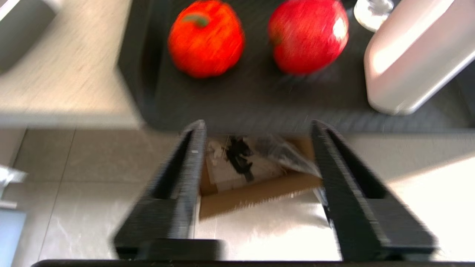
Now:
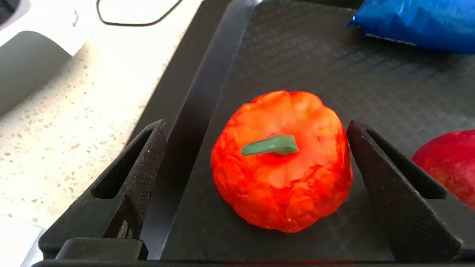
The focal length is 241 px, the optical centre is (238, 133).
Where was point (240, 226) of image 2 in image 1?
[195, 84]
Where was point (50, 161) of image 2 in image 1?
[66, 80]
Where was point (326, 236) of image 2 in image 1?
[241, 78]
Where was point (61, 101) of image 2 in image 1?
[57, 45]
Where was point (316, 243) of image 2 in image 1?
[236, 82]
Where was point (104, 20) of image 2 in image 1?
out of view
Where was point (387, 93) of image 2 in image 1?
[266, 4]
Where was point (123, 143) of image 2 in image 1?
[111, 61]
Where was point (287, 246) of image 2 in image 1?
[221, 87]
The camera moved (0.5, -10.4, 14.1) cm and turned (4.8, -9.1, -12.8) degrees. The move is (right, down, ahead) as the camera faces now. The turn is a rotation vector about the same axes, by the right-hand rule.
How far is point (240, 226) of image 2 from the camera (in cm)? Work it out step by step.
Same point in image 1: (195, 84)
Lens distortion: small
Without the rotation = (195, 84) rotated by (-4.8, 9.1, 12.8) degrees = (243, 101)
Disparity in y = 101 - 226 = -125 px
Pixels from centre = 101 - 133 = -32 px
Depth = (focal length × move down - pixels from centre × move ahead) / disparity = (241 × (-10.4) - (-32) × 14.1) / (-125) = (-2506.4 - (-451.2)) / (-125) = -2055.2 / (-125) = 16.4 cm
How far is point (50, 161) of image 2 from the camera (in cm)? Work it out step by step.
Same point in image 1: (66, 80)
Lens distortion: small
Without the rotation = (66, 80) rotated by (-4.8, 9.1, 12.8) degrees = (132, 76)
Disparity in y = 76 - 161 = -85 px
Pixels from centre = 76 - 133 = -57 px
Depth = (focal length × move down - pixels from centre × move ahead) / disparity = (241 × (-10.4) - (-57) × 14.1) / (-85) = (-2506.4 - (-803.7)) / (-85) = -1702.7 / (-85) = 20.0 cm
